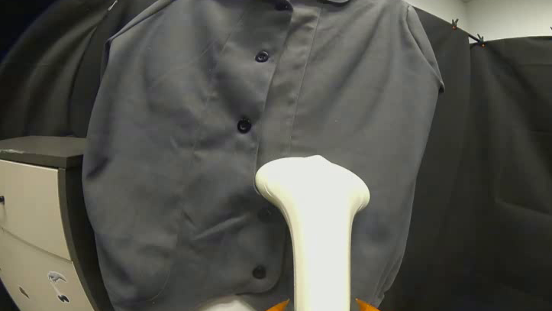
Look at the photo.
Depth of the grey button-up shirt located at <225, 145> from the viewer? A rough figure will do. Depth: 0.27 m.
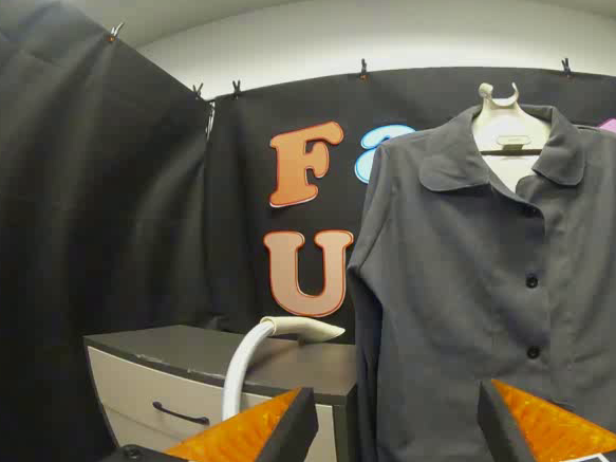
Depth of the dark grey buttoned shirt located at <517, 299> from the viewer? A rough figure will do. Depth: 0.32 m.
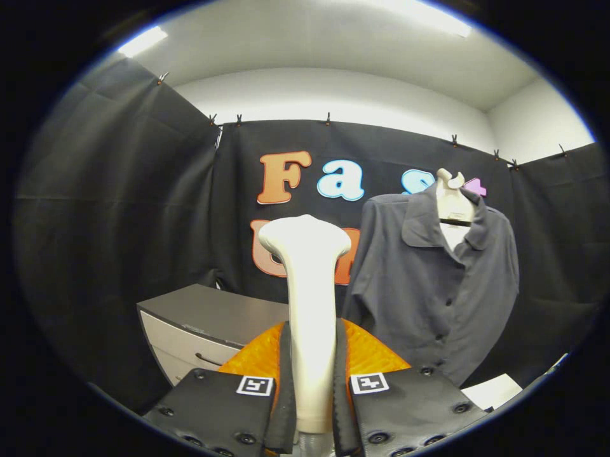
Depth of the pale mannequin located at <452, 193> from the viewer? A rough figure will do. Depth: 0.38 m.
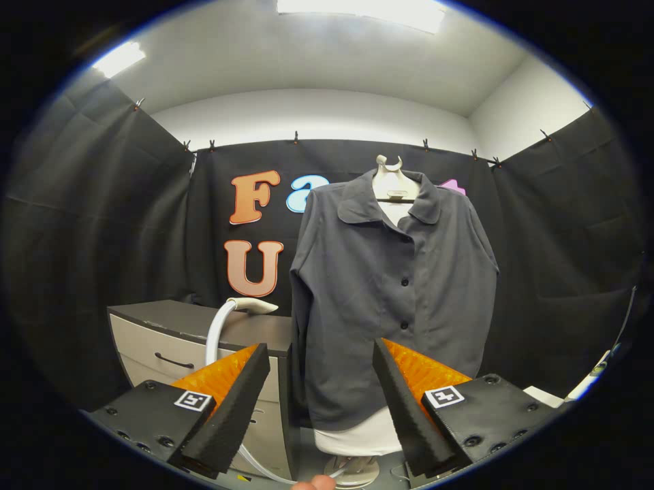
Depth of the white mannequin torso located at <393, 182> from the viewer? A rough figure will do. Depth: 0.50 m.
